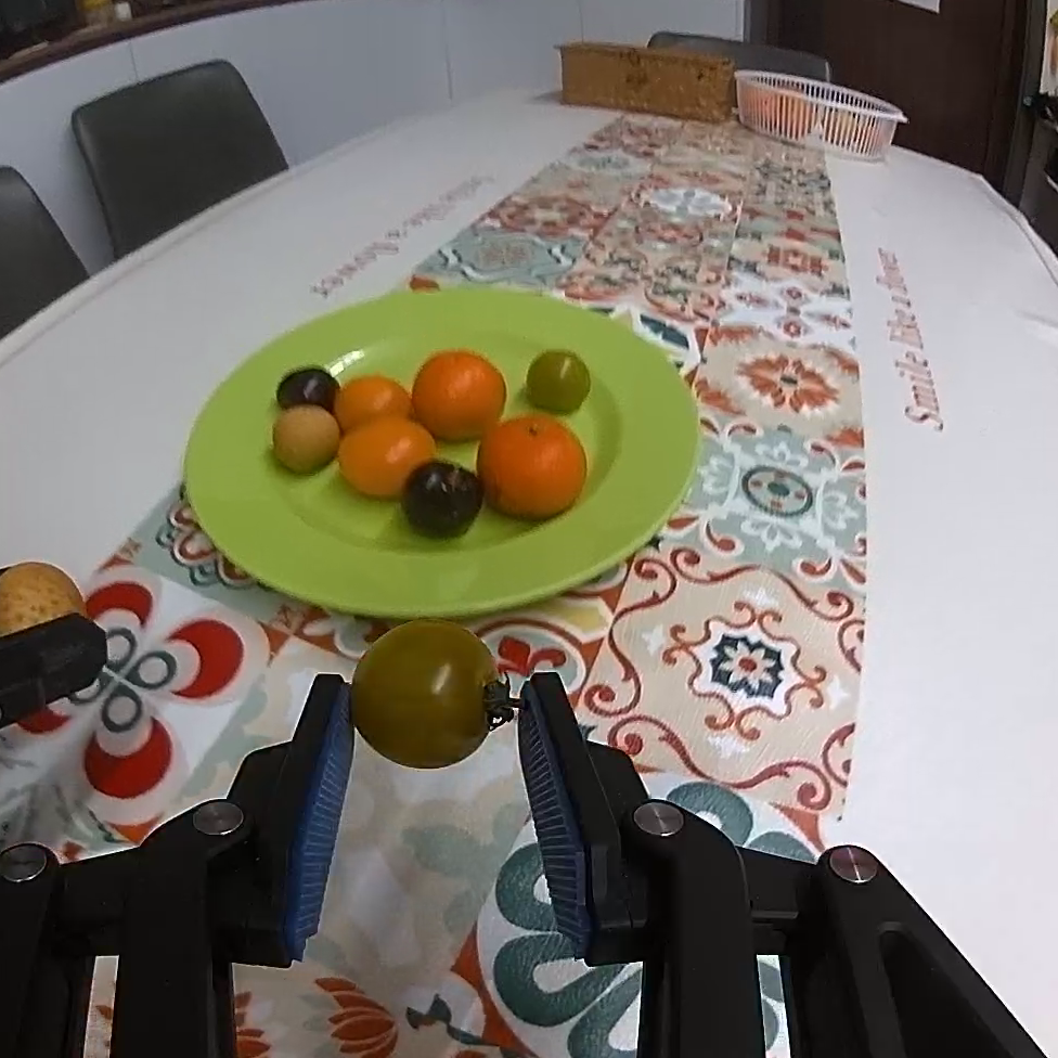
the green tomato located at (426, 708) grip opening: 0.028 m
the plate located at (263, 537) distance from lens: 0.239 m
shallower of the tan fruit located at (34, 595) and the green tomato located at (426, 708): the green tomato
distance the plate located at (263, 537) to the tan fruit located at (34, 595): 0.108 m
